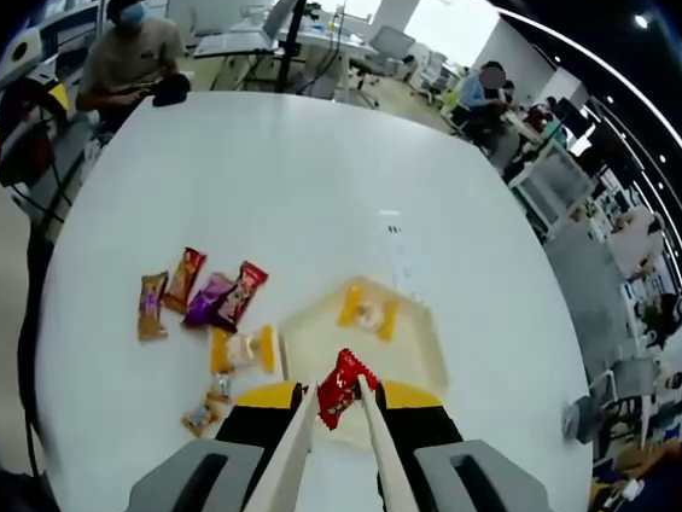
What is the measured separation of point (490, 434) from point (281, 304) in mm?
385

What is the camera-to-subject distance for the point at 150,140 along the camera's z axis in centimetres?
38.1

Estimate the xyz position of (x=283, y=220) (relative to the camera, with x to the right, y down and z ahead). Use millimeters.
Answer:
(-86, -53, 374)

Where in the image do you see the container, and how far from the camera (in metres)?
[362,342], 0.303 metres

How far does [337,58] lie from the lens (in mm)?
1882

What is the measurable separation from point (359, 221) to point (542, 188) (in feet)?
5.477

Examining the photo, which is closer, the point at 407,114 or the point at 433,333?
the point at 433,333

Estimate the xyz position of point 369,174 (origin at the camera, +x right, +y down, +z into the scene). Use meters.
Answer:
(0.059, -0.167, 0.505)

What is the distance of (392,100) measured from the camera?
2.956 meters

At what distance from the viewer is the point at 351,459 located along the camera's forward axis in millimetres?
225

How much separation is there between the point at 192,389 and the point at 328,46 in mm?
2173

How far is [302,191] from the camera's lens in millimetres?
417

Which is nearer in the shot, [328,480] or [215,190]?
[328,480]

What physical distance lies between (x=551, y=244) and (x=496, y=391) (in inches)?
64.50

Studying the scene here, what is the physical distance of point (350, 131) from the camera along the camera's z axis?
1.922ft

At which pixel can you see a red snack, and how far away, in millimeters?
(338, 389), 130 millimeters

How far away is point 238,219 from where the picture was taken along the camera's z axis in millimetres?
349

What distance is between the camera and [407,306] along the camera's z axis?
32.7 cm

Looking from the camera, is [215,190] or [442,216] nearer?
[215,190]
